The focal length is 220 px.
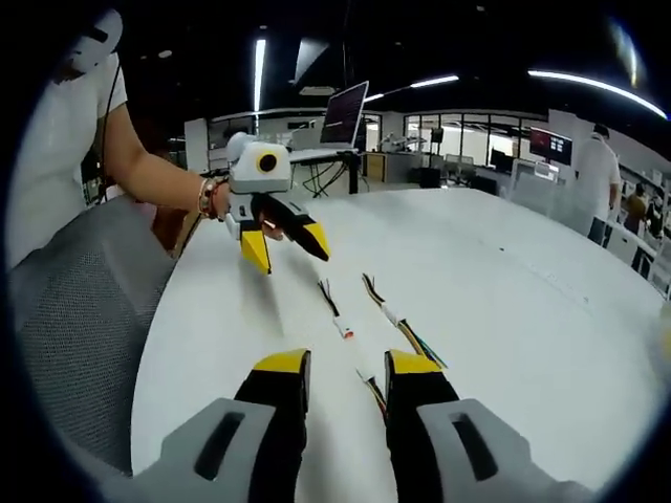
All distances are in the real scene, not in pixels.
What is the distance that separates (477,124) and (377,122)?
2811mm

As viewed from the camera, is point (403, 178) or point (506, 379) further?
point (403, 178)

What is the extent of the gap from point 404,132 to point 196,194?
6605 millimetres

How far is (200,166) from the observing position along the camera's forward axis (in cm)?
488.3

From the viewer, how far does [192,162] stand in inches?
188.07

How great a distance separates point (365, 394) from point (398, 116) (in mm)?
6819

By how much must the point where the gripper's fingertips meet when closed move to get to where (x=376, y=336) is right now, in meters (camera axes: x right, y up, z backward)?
(0.021, -0.024, -0.075)

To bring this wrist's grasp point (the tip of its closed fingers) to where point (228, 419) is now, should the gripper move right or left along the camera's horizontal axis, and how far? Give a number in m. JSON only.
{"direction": "left", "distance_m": 0.049}

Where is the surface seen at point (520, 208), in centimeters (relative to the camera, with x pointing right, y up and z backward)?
(75.3, 20.0, -70.8)

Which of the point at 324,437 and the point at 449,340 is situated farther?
the point at 449,340

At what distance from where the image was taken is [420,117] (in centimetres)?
513.2

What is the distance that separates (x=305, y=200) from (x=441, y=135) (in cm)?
479.5

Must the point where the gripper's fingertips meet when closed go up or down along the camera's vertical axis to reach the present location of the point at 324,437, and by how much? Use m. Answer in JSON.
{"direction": "down", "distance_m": 0.071}

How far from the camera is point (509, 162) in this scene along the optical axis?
343.1 cm

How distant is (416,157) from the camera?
4.59 m

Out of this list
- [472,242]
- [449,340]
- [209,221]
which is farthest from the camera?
[209,221]

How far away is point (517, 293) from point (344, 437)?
0.28 metres

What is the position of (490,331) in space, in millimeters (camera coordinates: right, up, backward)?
(158, -83, -191)

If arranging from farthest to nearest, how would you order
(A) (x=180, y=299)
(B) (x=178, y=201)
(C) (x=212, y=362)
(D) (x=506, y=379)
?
1. (B) (x=178, y=201)
2. (A) (x=180, y=299)
3. (C) (x=212, y=362)
4. (D) (x=506, y=379)

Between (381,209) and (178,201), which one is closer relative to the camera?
(178,201)

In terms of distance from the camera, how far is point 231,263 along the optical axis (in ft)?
1.08

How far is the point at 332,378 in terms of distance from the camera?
16.1 cm

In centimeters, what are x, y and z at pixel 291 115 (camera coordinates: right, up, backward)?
(-143.3, 386.4, -516.5)

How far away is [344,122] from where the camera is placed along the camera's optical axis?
0.67 meters

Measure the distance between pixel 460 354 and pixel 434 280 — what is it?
0.13 metres

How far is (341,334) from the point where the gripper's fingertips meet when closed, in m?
0.08

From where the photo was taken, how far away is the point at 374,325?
216 millimetres
